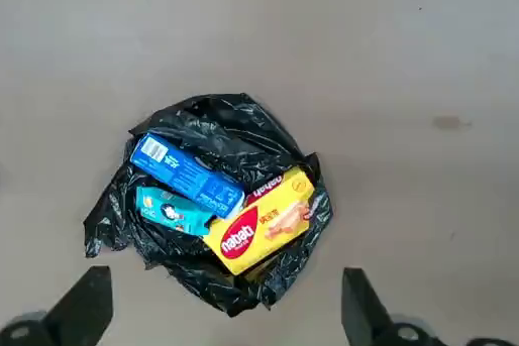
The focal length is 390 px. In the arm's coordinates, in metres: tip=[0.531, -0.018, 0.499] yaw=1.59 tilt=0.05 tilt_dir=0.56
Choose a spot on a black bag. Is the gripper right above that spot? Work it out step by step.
Black bag: at (235, 137)
Going straight down, the gripper lands at: (241, 128)
Offset right in the picture ≈ -0.008 m
Offset up in the picture ≈ -0.009 m
Picture right, in the arm's axes = (cos(yaw), sin(yaw)) = (cos(1.59), sin(1.59)) = (-0.019, 1.000)
Picture up, in the arm's axes = (-sin(yaw), cos(yaw)) = (-1.000, -0.019)
Move = offset right × picture right + offset up × picture up = -0.008 × (-0.019, 1.000) + (-0.009) × (-1.000, -0.019) = (0.009, -0.008) m
Goal = tip + move = (0.531, -0.018) + (0.009, -0.008) = (0.540, -0.026) m
Length of the move = √(0.009² + (-0.008)²) = 0.012 m
Lined up (within 0.02 m)? 0.012 < 0.02, so yes
